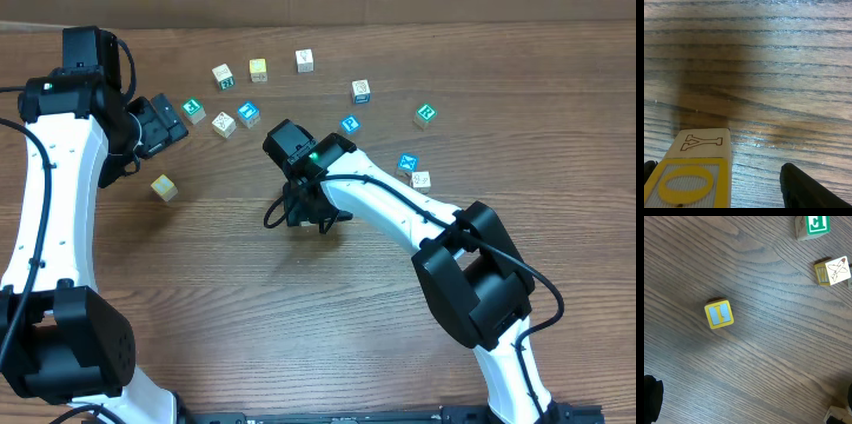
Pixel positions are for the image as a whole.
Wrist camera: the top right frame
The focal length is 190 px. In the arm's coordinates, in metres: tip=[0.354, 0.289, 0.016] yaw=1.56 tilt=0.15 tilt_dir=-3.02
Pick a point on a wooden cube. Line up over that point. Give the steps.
Wooden cube: at (696, 177)
Spot straight below the gripper: (725, 150)
Offset right in the image ≈ -0.010 m
Offset up in the image ≈ 0.014 m (as if seen from straight overhead; perspective puts the point's pixel below the landing spot)
Image right, in the arm's axes = (cos(yaw), sin(yaw)) = (cos(1.56), sin(1.56)) = (0.011, 1.000)
Image up, in the arm's axes = (-sin(yaw), cos(yaw)) = (-1.000, 0.011)
Move = offset right · image right + offset up · image up = -0.010 · (0.011, 1.000) + 0.014 · (-1.000, 0.011) = (-0.014, -0.010) m
Target = tip + move = (0.354, 0.289) + (-0.014, -0.010) = (0.340, 0.279) m
Length of the move = √((-0.014)² + (-0.010)²) = 0.017 m
Lined up already (within 0.02 m)? 0.017 < 0.02, so yes
